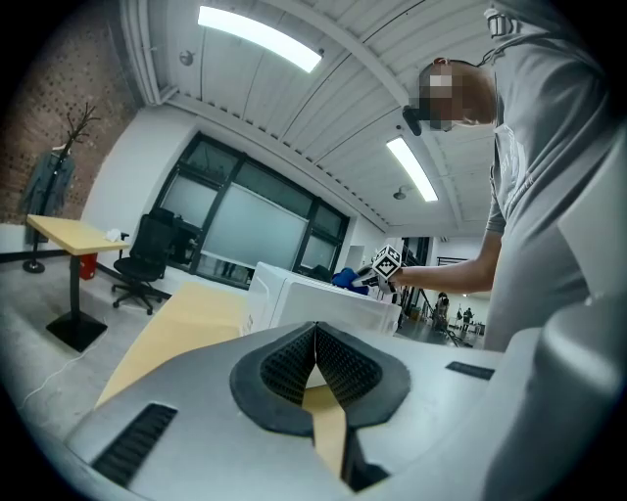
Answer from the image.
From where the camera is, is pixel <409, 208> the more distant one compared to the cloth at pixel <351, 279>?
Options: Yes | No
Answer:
Yes
